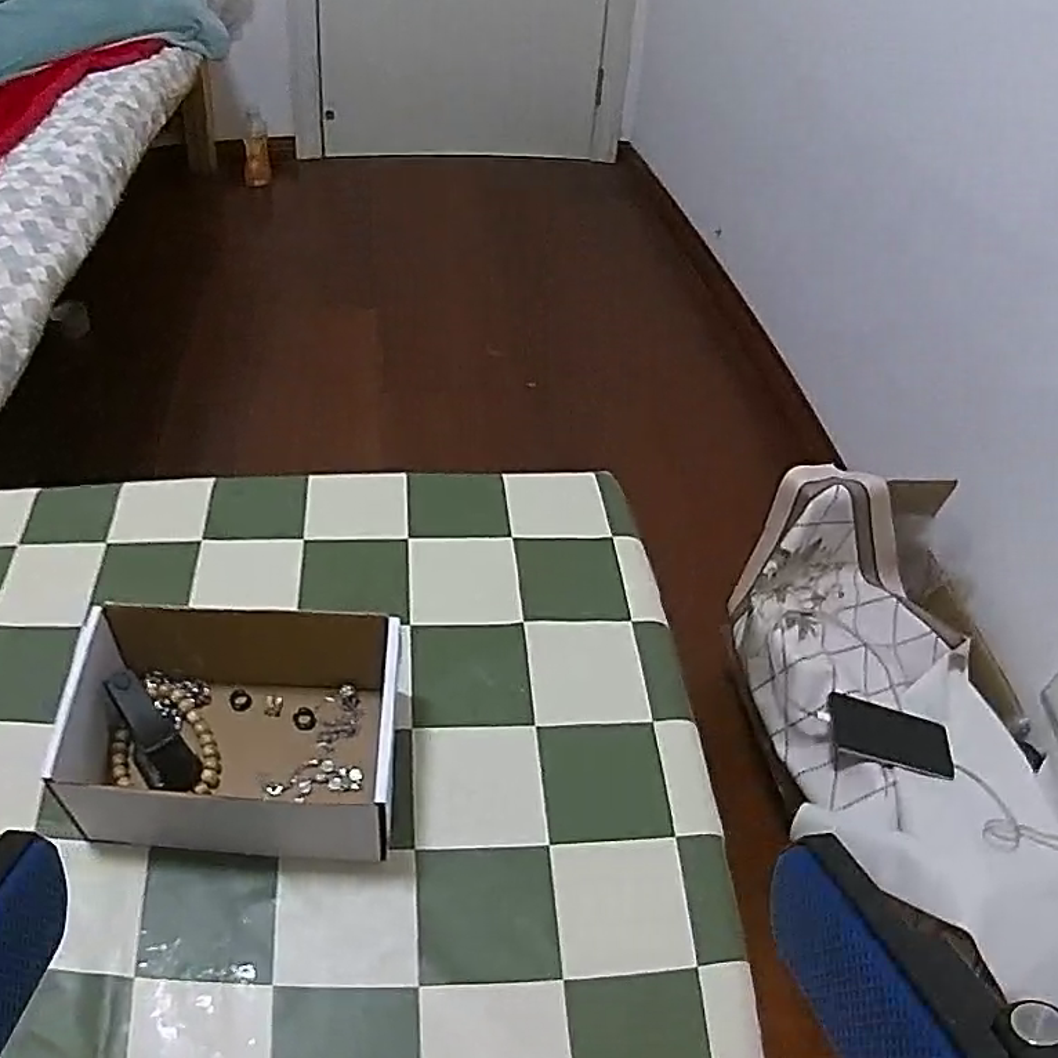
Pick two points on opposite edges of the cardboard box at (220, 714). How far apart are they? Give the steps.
Real size ≈ 13.5 cm
Endpoints: (214, 850), (226, 611)
Apparent size = √((226 − 214)² + (850 − 611)²) = 239 px
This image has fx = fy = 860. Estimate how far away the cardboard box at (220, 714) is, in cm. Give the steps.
Depth = focal length × real size / apparent size = 860 × 13.5 / 239 = 48.6 cm
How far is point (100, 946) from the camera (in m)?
0.405
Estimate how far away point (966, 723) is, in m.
0.775
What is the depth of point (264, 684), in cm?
51.6
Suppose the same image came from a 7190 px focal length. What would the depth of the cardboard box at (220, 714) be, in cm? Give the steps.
Depth = focal length × real size / apparent size = 7190 × 13.5 / 239 = 406.1 cm
